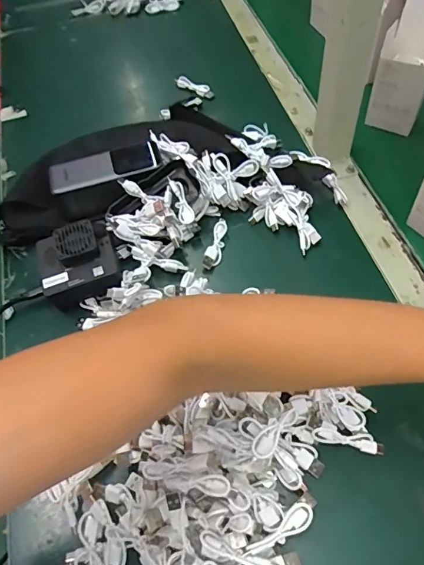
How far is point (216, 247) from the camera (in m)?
0.51
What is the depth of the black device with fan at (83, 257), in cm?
47.3
